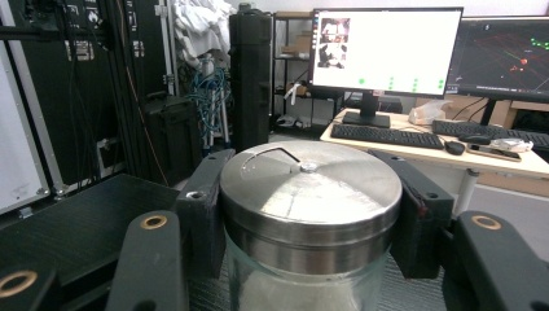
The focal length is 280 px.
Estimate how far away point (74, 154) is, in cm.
170.7
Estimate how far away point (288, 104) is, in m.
3.26
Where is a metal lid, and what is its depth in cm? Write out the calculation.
Position in the image: (311, 192)
Edge pixels: (223, 207), (396, 207)
Size in pixels = 396 - 223 = 173 px
Physical size ≈ 4.4 cm
Distance = focal length × physical size / size in pixels = 280 × 4.4 / 173 = 7.1 cm
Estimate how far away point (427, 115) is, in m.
1.33
